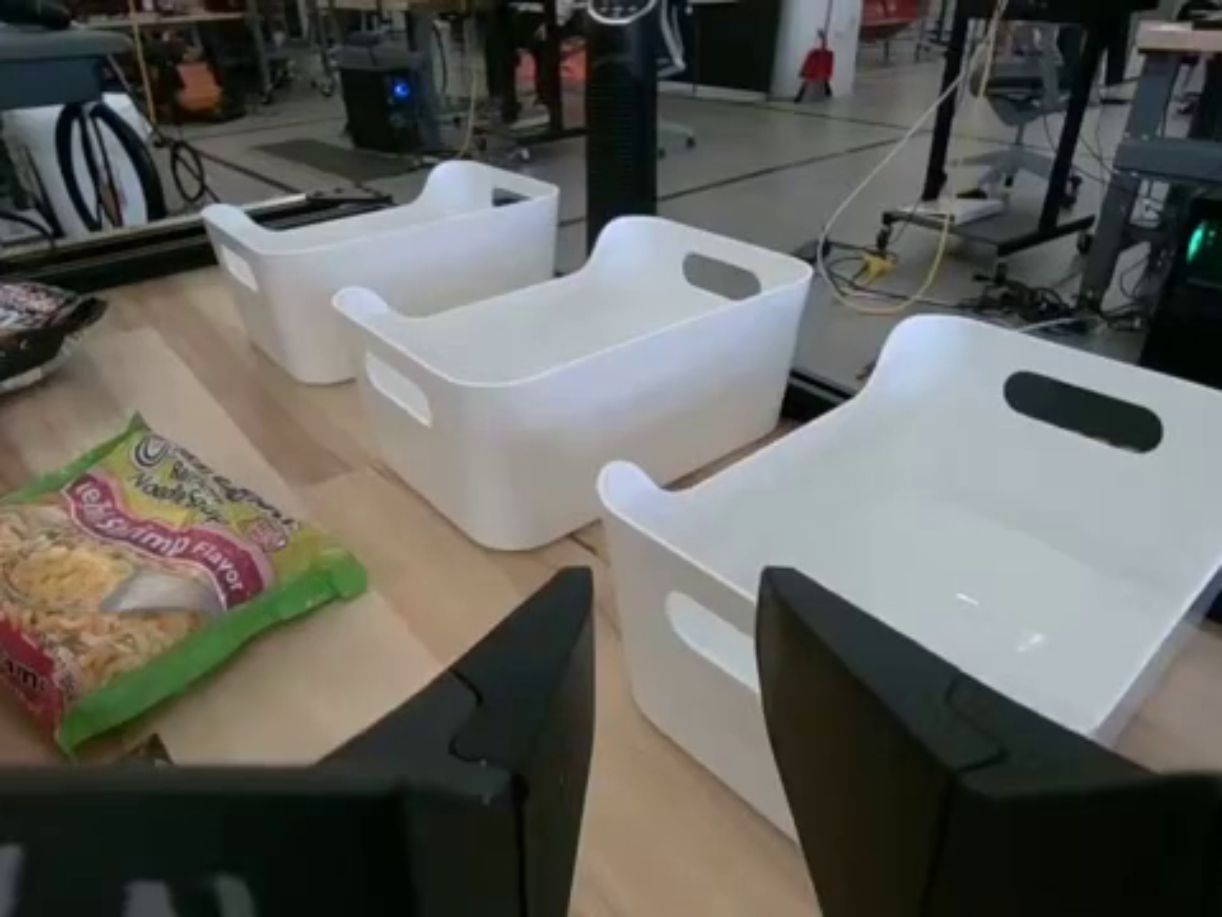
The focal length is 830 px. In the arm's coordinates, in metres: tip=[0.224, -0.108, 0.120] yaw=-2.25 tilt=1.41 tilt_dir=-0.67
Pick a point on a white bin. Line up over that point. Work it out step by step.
White bin: at (1029, 543)
Spot straight below the gripper: below the picture
Error right in the picture ≈ 0.155 m
Error up in the picture ≈ 0.191 m
Picture right, in the arm's axes = (cos(yaw), sin(yaw)) = (cos(-2.25), sin(-2.25)) = (-0.628, -0.778)
Picture up, in the arm's axes = (-sin(yaw), cos(yaw)) = (0.778, -0.628)
Move = error right × picture right + error up × picture up = 0.155 × (-0.628, -0.778) + 0.191 × (0.778, -0.628) = (0.051, -0.241) m
Goal = tip + move = (0.224, -0.108) + (0.051, -0.241) = (0.275, -0.349) m
Length of the move = √(0.051² + (-0.241)²) = 0.246 m
Lined up already (within 0.02 m)? 0.246 ≥ 0.02, so no
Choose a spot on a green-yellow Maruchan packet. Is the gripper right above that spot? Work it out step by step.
Green-yellow Maruchan packet: at (108, 576)
Spot straight below the gripper: below the picture
Error right in the picture ≈ -0.173 m
Error up in the picture ≈ 0.122 m
Picture right, in the arm's axes = (cos(yaw), sin(yaw)) = (cos(-2.25), sin(-2.25)) = (-0.628, -0.778)
Picture up, in the arm's axes = (-sin(yaw), cos(yaw)) = (0.778, -0.628)
Move = error right × picture right + error up × picture up = -0.173 × (-0.628, -0.778) + 0.122 × (0.778, -0.628) = (0.204, 0.058) m
Goal = tip + move = (0.224, -0.108) + (0.204, 0.058) = (0.428, -0.050) m
Length of the move = √(0.204² + 0.058²) = 0.212 m
Lined up (within 0.02 m)? 0.212 ≥ 0.02, so no
